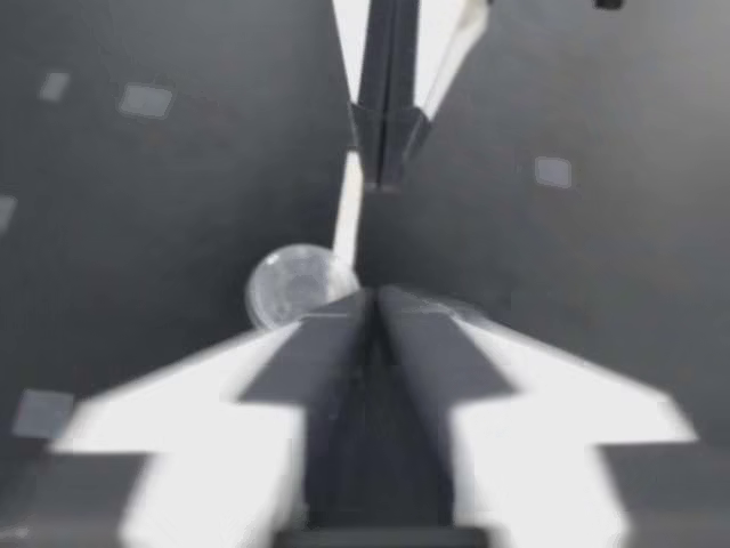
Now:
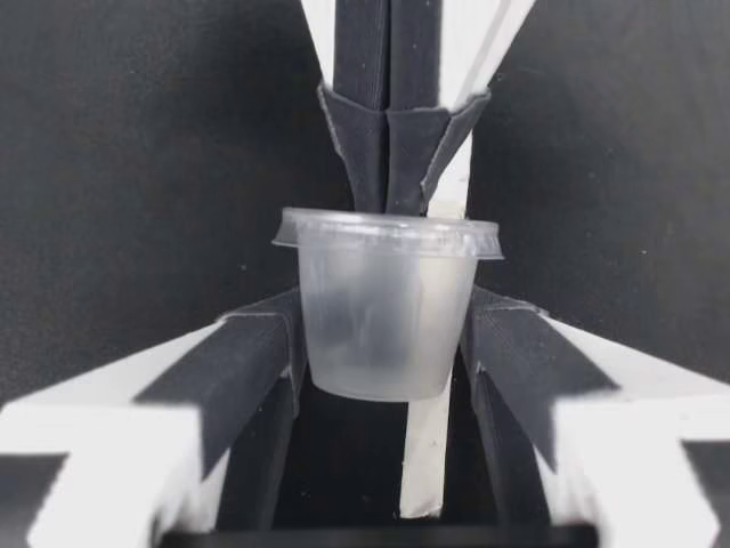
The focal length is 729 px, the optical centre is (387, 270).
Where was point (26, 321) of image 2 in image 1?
[122, 324]
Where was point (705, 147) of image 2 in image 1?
[471, 256]
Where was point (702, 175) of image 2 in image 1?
[468, 268]
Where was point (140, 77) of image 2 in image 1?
[186, 212]
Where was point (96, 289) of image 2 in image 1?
[159, 310]
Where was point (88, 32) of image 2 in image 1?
[159, 190]
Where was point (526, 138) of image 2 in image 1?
[380, 248]
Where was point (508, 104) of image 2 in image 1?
[372, 232]
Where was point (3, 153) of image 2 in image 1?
[114, 245]
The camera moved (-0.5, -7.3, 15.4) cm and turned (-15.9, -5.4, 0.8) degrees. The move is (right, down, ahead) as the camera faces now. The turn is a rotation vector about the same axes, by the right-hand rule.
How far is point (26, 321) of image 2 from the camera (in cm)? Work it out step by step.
In image 1: (122, 324)
Lens distortion: small
Without the rotation = (122, 324) rotated by (15.9, 5.4, -0.8) degrees = (193, 124)
Parallax in y = 124 - 321 = -197 px
Pixels from centre = 124 - 270 = -146 px
Depth = (focal length * move down - pixels from centre * move ahead) / parallax = (729 * (-7.3) - (-146) * 15.4) / (-197) = (-5321.7 - (-2248.4)) / (-197) = -3073.3 / (-197) = 15.6 cm
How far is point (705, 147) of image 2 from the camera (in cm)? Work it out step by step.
In image 1: (471, 256)
Lens distortion: small
Without the rotation = (471, 256) rotated by (15.9, 5.4, -0.8) degrees = (546, 43)
Parallax in x = 546 - 705 = -159 px
Pixels from centre = 546 - 387 = 159 px
Depth = (focal length * move right - pixels from centre * move ahead) / parallax = (729 * (-0.5) - 159 * 15.4) / (-159) = (-364.5 - 2448.6) / (-159) = -2813.1 / (-159) = 17.7 cm
